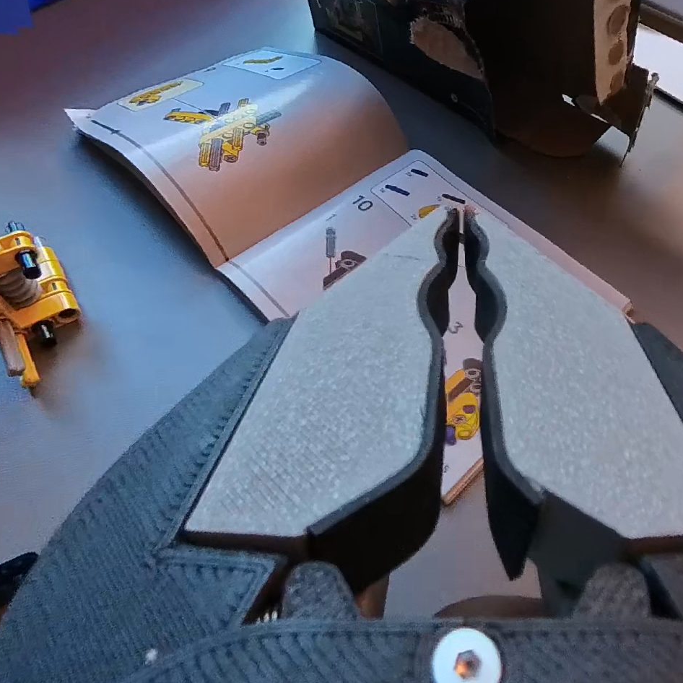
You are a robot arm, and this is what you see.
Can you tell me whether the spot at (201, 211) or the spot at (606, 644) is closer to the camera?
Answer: the spot at (606, 644)
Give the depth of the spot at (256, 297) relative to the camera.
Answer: 21.7 cm
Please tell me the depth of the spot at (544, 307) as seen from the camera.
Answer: 9.4 cm
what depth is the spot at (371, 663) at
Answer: 5.5 cm
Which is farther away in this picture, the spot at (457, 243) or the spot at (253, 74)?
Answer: the spot at (253, 74)
